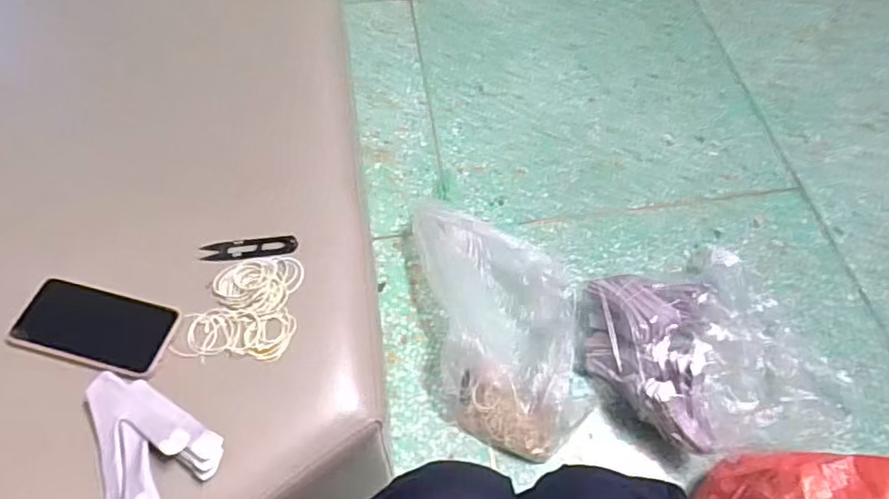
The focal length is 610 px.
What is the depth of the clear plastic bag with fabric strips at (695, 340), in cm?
98.7
